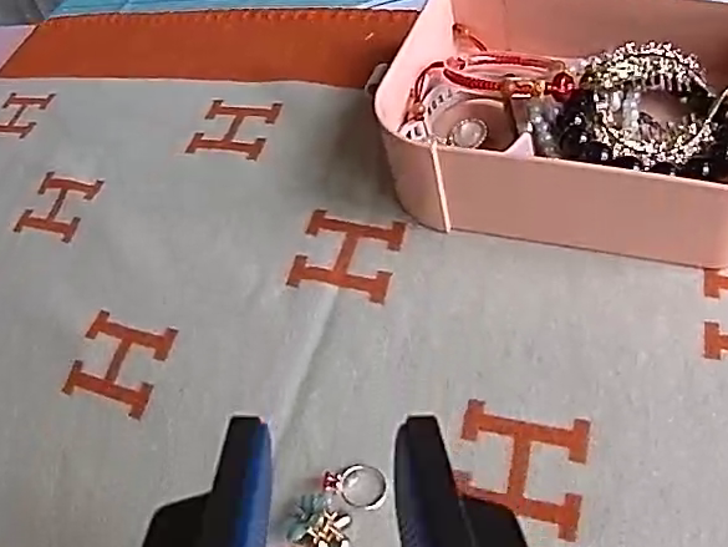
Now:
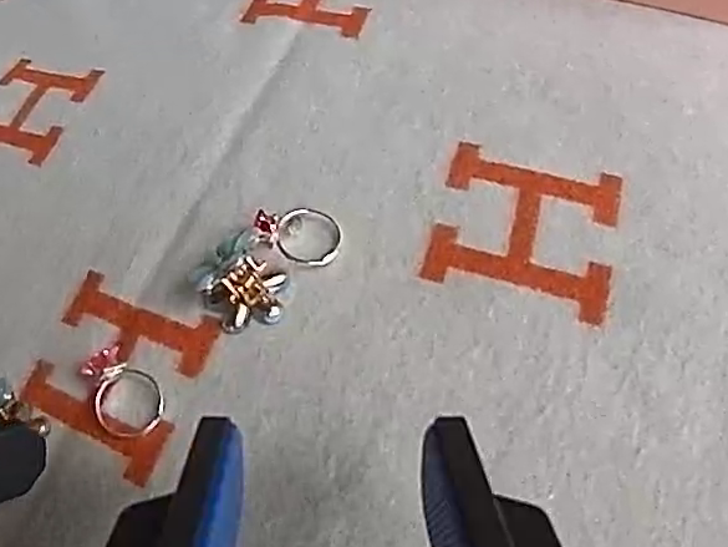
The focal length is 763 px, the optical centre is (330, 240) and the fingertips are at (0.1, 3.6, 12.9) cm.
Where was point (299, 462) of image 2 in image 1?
out of view
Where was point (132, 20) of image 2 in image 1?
[192, 277]
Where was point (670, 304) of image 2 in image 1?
[622, 521]
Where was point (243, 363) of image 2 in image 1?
out of view
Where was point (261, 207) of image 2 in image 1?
[327, 468]
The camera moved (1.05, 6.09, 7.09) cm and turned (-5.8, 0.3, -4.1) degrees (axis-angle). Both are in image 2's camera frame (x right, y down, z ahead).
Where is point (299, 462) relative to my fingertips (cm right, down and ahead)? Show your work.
In image 1: out of view, so can't triangulate
Estimated depth ≈ 16.0 cm
Right of the camera ≈ -0.7 cm
Down from the camera ≈ 4.8 cm
Offset = (right, down, depth) - fingertips = (-0.7, 4.8, 16.0) - (0.1, 3.6, 12.9) = (-0.8, 1.2, 3.1) cm
Between the fingers? no
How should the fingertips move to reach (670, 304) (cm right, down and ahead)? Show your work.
In image 1: (622, 521)
Lens distortion: too large to triangulate
Estimated depth ≈ 16.5 cm
Right of the camera ≈ 7.9 cm
Down from the camera ≈ 1.5 cm
Offset = (right, down, depth) - fingertips = (7.9, 1.5, 16.5) - (0.1, 3.6, 12.9) = (7.8, -2.1, 3.6) cm
Between the fingers? no
